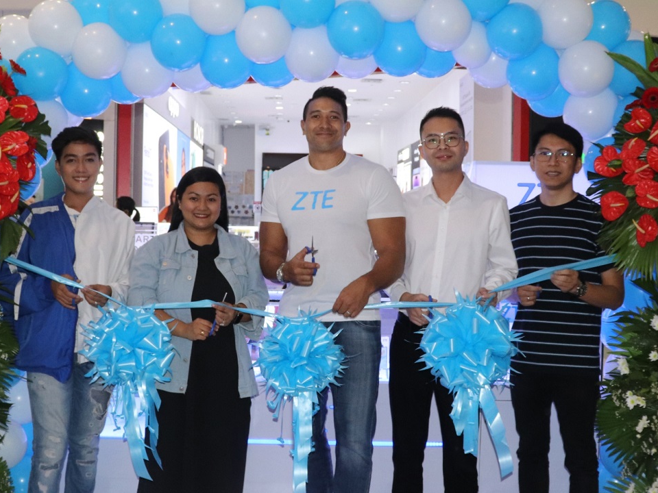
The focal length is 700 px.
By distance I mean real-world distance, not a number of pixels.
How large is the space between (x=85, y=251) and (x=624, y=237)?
1.89 meters

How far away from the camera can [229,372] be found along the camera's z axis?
2.45 metres

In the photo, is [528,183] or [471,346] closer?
[471,346]

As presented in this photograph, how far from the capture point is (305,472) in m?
2.41

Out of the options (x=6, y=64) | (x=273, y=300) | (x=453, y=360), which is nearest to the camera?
(x=453, y=360)

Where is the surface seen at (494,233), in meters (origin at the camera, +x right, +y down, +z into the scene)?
(0.60, -0.05, 2.56)

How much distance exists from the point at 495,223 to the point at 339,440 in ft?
3.16

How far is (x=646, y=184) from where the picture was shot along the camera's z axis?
2.19 meters

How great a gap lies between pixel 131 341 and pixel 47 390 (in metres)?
0.44

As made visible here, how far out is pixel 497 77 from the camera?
3.23 m

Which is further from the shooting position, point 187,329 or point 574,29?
point 574,29

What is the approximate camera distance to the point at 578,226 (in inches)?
104

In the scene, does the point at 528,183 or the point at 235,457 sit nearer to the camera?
the point at 235,457

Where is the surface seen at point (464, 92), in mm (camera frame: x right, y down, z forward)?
(1835, -2096, 9509)

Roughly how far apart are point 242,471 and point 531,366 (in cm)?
113

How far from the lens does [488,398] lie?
2343mm

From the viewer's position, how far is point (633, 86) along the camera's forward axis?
9.34 feet

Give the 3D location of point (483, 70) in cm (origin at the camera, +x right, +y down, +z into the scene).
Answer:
(71, -81, 322)

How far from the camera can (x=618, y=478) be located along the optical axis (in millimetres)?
2286

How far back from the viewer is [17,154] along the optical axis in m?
2.22

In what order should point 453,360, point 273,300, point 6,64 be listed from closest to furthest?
point 453,360 → point 6,64 → point 273,300

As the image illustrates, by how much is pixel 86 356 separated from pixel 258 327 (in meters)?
0.60

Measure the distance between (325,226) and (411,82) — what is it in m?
12.7
